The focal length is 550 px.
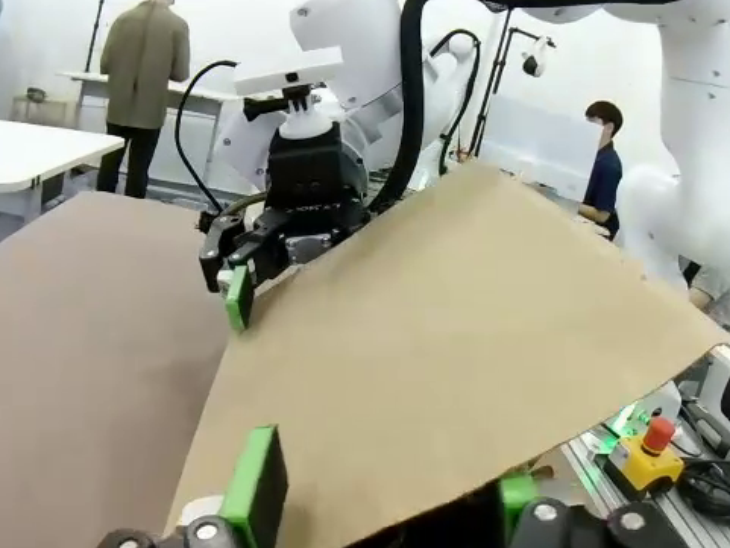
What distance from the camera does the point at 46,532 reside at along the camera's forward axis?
23.5 centimetres

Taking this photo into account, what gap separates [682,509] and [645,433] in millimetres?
130

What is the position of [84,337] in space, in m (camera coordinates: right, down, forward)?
(-0.236, 0.052, 0.420)

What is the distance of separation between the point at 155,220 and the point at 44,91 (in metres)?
3.578

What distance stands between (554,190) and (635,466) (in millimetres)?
2007

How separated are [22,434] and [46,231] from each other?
15.13 inches

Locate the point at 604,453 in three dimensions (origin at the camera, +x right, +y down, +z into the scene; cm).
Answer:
(33.1, 24.6, 68.4)

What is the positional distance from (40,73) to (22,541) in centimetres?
416.5

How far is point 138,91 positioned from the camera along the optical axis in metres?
2.570

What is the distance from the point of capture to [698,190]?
2.057 feet

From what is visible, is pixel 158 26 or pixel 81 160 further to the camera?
pixel 158 26

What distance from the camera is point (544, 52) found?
105.81 inches

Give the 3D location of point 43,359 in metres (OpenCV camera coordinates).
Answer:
(-0.250, 0.064, 0.374)

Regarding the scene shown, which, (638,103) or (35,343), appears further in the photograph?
(638,103)

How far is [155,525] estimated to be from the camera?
10.54 inches

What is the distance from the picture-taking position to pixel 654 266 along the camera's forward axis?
0.711m

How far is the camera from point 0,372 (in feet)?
1.116

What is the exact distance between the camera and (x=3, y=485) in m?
0.251

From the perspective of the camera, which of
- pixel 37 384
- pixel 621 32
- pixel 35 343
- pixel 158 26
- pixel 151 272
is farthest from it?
pixel 621 32

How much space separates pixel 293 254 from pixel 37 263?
0.335m

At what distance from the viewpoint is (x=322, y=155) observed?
0.379 m

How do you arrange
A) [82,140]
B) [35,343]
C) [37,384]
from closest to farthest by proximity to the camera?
[37,384] < [35,343] < [82,140]

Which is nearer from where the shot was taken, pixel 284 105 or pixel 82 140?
pixel 284 105
